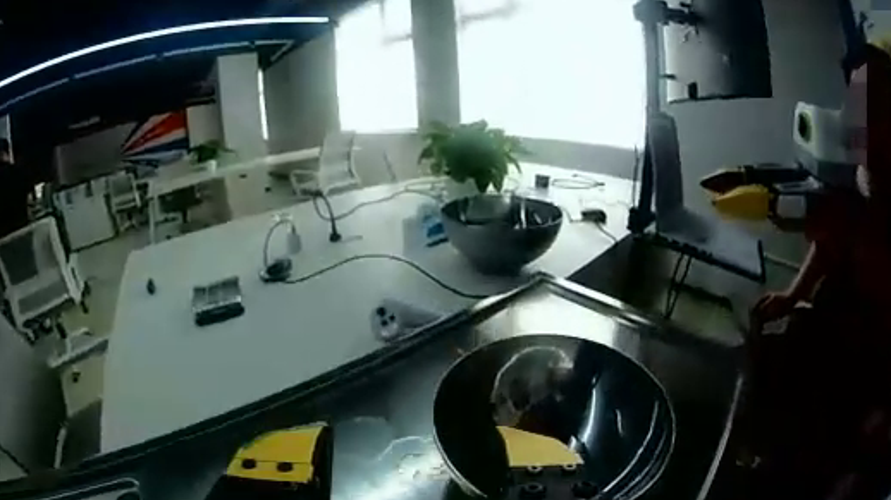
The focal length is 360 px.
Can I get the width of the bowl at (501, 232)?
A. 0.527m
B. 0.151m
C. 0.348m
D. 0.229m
D.
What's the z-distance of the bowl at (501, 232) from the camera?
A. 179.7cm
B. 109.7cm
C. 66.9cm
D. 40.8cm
C.
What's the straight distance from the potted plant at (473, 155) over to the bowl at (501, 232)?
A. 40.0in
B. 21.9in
B.
